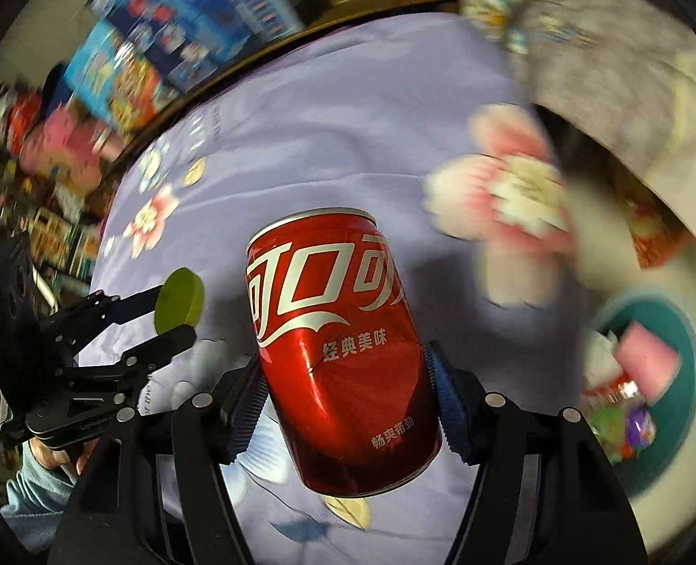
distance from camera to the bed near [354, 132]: 25.5 centimetres
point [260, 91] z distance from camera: 34.5 centimetres
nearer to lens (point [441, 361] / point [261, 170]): point [441, 361]
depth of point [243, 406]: 7.9 centimetres
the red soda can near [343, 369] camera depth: 8.4 centimetres
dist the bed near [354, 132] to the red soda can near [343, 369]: 24.8 centimetres
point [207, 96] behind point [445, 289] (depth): 42.5 centimetres
